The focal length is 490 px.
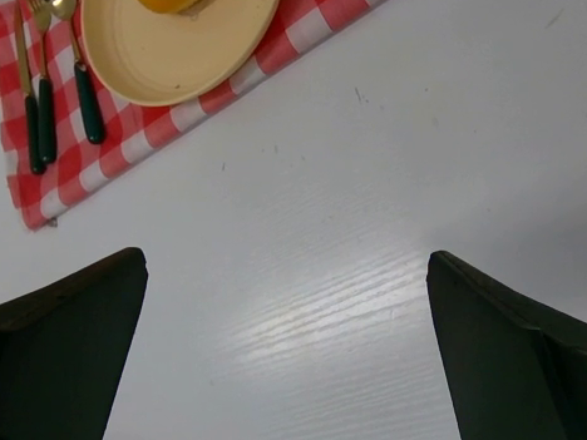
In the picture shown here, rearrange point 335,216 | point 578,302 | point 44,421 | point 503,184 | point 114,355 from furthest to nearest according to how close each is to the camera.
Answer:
point 335,216 → point 503,184 → point 578,302 → point 114,355 → point 44,421

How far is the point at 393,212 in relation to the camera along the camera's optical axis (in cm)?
31.2

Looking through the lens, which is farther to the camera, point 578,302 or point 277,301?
point 277,301

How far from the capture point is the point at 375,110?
1.051 feet

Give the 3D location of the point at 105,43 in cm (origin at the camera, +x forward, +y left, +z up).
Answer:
(41.4, 16.0, 15.1)

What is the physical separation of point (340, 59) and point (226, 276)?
17.6 centimetres

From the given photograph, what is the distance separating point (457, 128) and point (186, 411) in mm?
284

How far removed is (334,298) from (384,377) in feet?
0.191

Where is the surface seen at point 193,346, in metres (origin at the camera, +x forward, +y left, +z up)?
(0.380, 0.076, -0.096)

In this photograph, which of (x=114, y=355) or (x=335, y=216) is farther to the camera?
(x=335, y=216)

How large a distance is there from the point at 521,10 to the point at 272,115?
17.4 centimetres

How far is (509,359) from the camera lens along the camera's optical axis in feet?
0.285

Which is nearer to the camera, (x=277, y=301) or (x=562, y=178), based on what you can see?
(x=562, y=178)

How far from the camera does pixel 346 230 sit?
326mm

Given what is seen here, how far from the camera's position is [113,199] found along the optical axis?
0.427 metres

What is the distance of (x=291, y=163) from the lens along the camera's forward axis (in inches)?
13.69

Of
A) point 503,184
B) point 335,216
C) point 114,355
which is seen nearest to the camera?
point 114,355

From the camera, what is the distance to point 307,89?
1.129 ft

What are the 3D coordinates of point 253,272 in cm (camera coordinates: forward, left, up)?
(35.8, 2.8, -3.8)

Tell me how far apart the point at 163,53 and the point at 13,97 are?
199 millimetres

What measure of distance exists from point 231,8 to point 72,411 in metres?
0.330

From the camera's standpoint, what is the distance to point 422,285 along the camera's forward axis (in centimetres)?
30.2

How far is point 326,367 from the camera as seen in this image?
328 millimetres
